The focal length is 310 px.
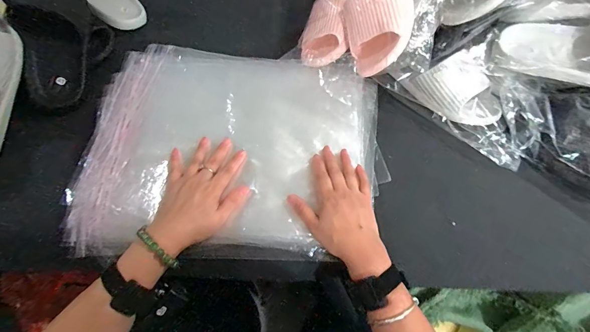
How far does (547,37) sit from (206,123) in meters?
0.571

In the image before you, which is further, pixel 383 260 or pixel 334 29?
pixel 334 29

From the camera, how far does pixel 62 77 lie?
21.55 inches

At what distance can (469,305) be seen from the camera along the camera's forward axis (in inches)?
27.74

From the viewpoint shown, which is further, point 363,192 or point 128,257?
point 363,192

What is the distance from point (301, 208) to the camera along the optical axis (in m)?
0.429

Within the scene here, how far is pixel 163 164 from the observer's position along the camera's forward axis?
0.470 metres

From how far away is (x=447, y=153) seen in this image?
50.4cm

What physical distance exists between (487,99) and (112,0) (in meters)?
0.747

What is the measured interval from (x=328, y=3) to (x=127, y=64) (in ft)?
1.215

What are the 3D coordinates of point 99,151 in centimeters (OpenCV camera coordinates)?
(-29.1, -2.1, 45.8)

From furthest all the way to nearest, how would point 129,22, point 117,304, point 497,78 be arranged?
point 129,22 > point 497,78 > point 117,304

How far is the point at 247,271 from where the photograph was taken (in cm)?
43.3

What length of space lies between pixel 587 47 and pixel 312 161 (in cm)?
46.0

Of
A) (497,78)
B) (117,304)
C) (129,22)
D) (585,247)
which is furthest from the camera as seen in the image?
(129,22)

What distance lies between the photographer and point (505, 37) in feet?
1.697

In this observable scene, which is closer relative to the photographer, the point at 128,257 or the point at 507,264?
the point at 128,257

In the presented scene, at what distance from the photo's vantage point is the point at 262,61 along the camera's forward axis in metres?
0.542

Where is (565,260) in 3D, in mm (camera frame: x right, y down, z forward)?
(420, 147, 478)

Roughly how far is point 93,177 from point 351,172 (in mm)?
372

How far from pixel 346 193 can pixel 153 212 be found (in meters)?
0.279

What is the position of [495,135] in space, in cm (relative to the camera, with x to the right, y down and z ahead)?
(33.5, -5.1, 51.3)

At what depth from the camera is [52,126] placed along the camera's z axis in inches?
21.84
